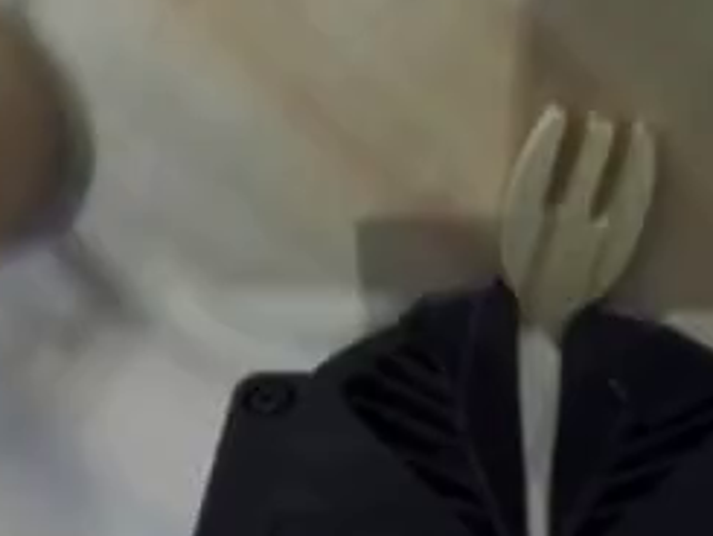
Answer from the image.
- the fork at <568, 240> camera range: 19.9 centimetres
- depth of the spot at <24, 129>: 18.8 centimetres
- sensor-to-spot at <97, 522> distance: 25.6 centimetres
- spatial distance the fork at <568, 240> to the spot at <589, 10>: 4.6 centimetres
